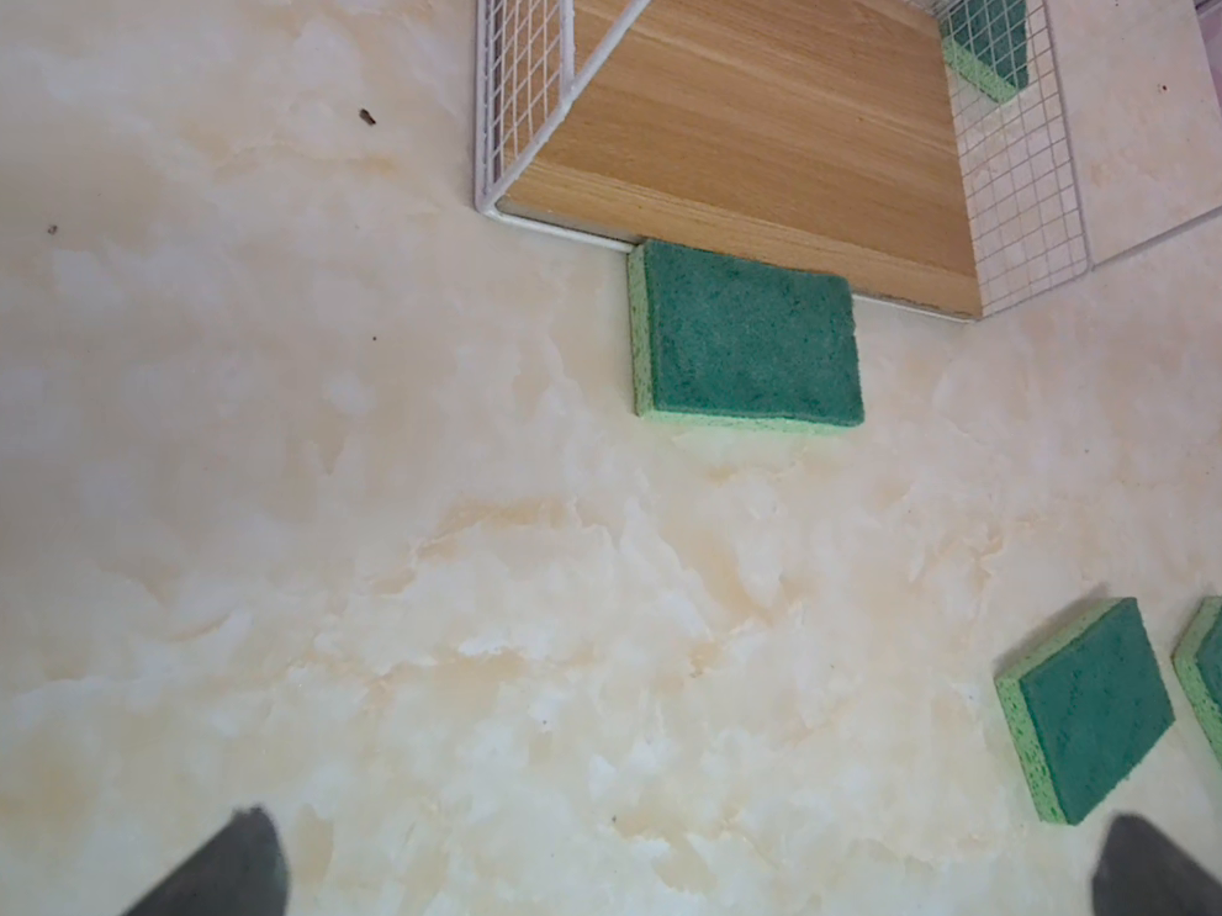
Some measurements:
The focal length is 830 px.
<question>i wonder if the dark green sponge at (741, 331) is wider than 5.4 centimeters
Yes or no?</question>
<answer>yes</answer>
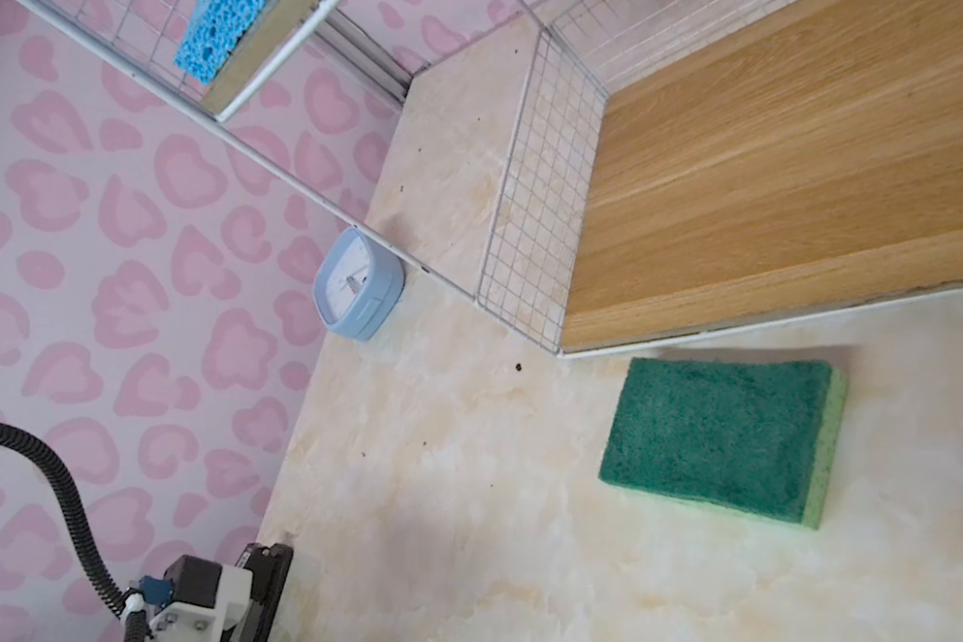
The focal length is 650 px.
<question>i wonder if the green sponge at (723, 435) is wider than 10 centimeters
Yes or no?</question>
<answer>no</answer>
